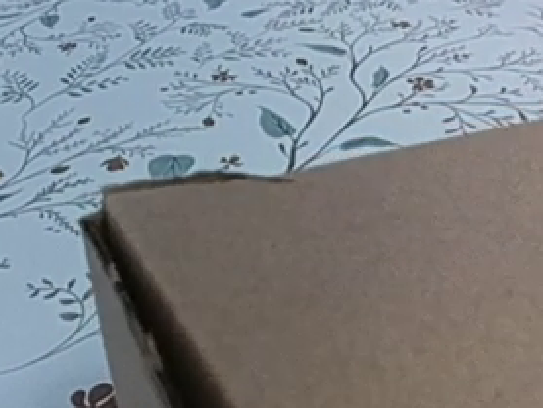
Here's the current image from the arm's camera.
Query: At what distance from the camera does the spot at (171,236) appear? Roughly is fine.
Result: Estimated at 7 centimetres.
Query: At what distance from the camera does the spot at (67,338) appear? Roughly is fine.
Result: Estimated at 20 centimetres.
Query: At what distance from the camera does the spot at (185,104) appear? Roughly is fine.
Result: Estimated at 33 centimetres.
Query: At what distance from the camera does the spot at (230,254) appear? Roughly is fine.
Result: Estimated at 7 centimetres.
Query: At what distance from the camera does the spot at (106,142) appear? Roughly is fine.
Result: Estimated at 30 centimetres.
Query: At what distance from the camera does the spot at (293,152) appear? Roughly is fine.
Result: Estimated at 29 centimetres.
